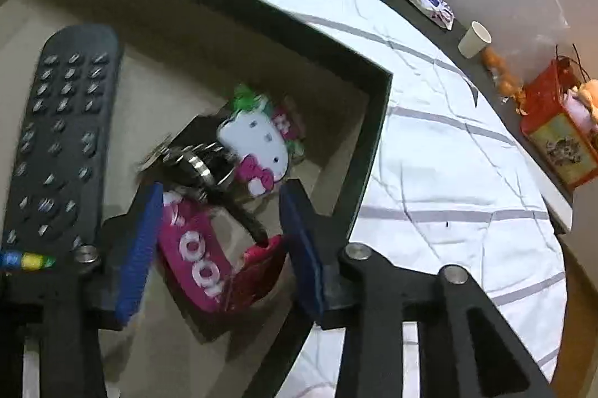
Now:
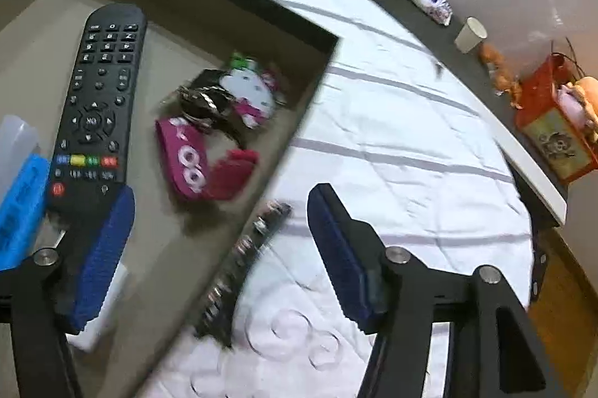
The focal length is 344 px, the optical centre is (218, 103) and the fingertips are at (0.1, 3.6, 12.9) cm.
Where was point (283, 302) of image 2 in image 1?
out of view
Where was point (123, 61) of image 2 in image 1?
[89, 111]
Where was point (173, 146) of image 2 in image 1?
[169, 236]
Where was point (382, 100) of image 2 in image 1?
[421, 140]
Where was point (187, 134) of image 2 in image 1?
[184, 215]
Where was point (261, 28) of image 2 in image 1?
[274, 53]
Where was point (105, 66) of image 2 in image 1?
[64, 119]
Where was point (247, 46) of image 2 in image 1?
[254, 76]
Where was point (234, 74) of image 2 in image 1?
[238, 120]
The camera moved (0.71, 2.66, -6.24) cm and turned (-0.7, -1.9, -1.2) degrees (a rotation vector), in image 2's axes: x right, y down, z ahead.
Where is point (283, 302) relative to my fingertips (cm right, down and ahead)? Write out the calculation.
In image 1: out of view, so can't triangulate
Depth ≈ 17.1 cm
Right of the camera ≈ 3.7 cm
Down from the camera ≈ 11.4 cm
Offset = (right, down, depth) − fingertips = (3.7, 11.4, 17.1) − (0.1, 3.6, 12.9) = (3.6, 7.8, 4.2) cm
Between the fingers? no
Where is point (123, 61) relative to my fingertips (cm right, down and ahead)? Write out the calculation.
In image 1: (89, 111)
Lens distortion: small
With the camera's turn undone = (89, 111) rotated by (0.7, 1.9, 1.2) degrees = (102, 104)
Disparity in y = 104 − 61 = 43 px
Pixels from centre = 104 − 103 = 1 px
Depth = (focal length × move down − pixels from centre × move ahead) / disparity = (344 × 2.66 − 1 × (-6.24)) / 43 = (915.04 − (-6.24)) / 43 = 921.28 / 43 = 21.4 cm
Right of the camera ≈ -6.1 cm
Down from the camera ≈ -2.7 cm
Offset = (right, down, depth) − fingertips = (-6.1, -2.7, 21.4) − (0.1, 3.6, 12.9) = (-6.2, -6.3, 8.5) cm
Between the fingers? no
